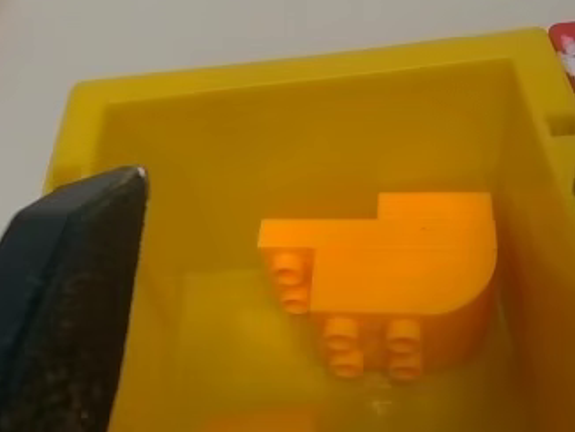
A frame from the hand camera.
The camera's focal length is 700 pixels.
the bin range from camera: 0.190 meters
the block real width: 0.061 meters
the block distance from lens: 0.188 meters
